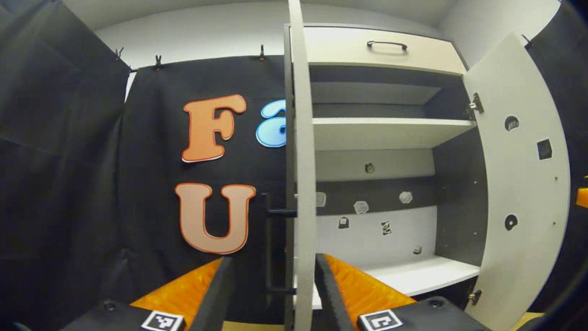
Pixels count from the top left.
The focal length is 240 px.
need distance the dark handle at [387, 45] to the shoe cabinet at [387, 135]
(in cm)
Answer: approx. 28.0 centimetres
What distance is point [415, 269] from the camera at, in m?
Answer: approx. 0.579 metres
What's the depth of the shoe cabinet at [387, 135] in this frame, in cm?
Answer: approx. 57.0 centimetres
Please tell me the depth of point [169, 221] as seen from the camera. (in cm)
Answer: approx. 79.3 centimetres
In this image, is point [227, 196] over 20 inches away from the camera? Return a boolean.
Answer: true
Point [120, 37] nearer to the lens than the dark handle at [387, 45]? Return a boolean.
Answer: false
